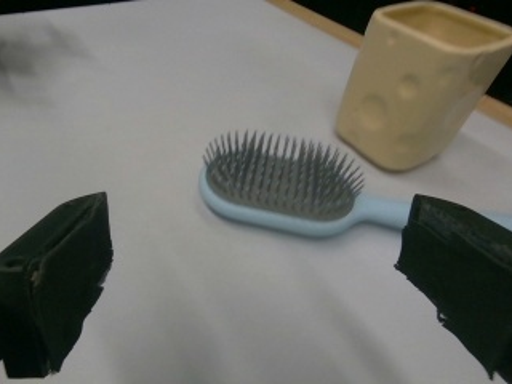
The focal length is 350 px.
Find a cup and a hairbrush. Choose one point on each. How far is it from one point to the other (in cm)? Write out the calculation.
Cup: at (424, 80), depth ~ 24.0 cm
Hairbrush: at (287, 188), depth ~ 23.7 cm
Offset in the image plane ~ 12.2 cm
Depth offset = 24.0 - 23.7 = 0.3 cm
Distance = sqrt(offset in the image plane**2 + depth offset**2) = sqrt(12.2**2 + 0.3**2) = 12.2 cm
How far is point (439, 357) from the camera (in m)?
0.19
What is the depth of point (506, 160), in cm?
32.6
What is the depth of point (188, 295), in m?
0.21
